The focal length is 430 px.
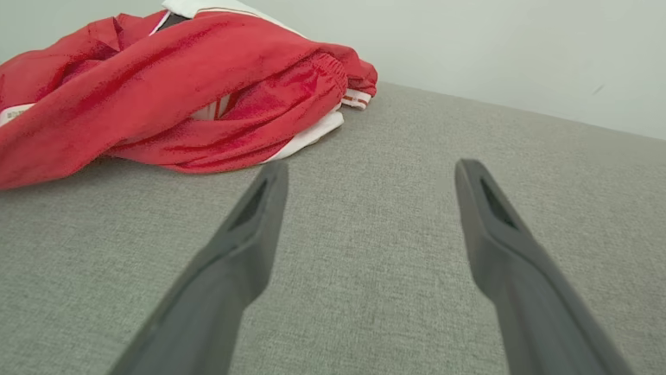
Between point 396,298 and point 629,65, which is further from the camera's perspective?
point 629,65

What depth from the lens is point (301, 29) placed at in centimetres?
60.8

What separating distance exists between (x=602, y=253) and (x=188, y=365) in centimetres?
27.3

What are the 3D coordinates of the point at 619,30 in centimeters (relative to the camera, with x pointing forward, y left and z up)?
(52.3, -39.1, 21.2)

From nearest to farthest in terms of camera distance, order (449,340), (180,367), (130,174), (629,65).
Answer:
(180,367) < (449,340) < (130,174) < (629,65)

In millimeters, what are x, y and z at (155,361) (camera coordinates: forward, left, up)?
(65, 25, -25)

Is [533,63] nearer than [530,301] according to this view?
No

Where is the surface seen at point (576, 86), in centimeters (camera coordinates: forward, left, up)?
(57.8, -35.5, 14.5)

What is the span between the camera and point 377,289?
0.230 meters

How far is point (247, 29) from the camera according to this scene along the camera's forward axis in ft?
0.962

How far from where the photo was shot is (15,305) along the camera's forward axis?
21.3cm

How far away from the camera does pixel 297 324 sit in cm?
21.4

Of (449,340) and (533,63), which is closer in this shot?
(449,340)

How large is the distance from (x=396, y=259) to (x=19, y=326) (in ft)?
0.601

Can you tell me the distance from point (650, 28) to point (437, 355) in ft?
1.870

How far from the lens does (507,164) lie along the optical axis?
32.9 centimetres

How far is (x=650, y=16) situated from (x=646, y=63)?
67mm

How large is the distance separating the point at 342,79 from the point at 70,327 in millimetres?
220

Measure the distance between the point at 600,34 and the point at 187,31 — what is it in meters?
0.543

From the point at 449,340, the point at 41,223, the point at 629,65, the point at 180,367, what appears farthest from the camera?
the point at 629,65

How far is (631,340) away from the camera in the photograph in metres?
0.218

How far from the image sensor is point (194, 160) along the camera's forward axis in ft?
0.920

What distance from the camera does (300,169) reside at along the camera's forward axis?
0.969 feet
